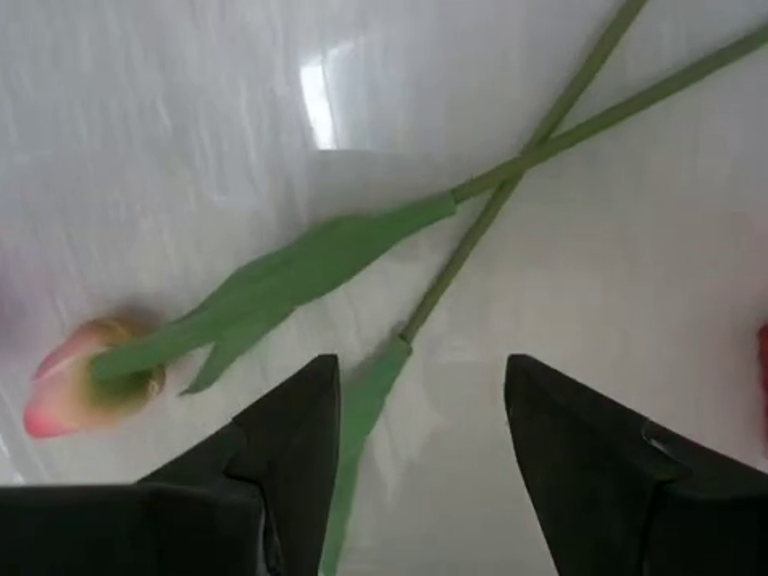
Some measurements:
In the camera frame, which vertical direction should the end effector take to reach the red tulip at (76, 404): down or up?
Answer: down
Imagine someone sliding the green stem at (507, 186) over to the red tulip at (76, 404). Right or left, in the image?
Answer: left
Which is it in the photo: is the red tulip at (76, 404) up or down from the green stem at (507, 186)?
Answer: down
